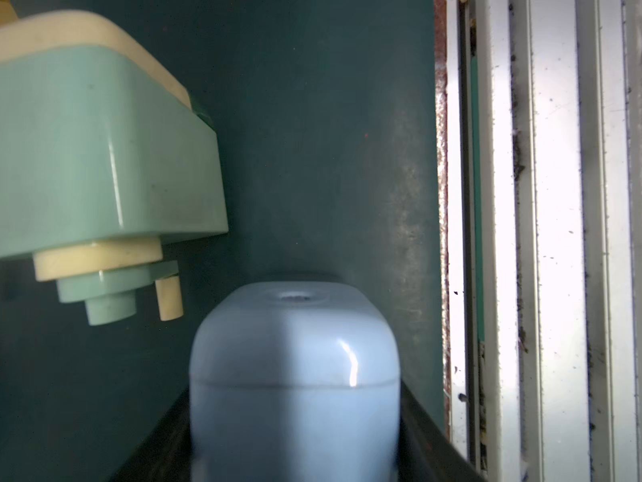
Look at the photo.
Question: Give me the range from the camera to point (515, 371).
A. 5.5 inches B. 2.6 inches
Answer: A

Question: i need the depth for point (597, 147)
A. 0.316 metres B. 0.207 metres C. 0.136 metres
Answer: C

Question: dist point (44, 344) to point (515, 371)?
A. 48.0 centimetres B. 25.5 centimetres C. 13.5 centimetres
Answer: B

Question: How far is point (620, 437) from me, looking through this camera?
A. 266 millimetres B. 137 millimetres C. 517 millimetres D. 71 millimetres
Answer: B

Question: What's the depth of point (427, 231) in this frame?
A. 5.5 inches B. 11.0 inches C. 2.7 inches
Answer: A

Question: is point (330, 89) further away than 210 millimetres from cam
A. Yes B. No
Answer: B

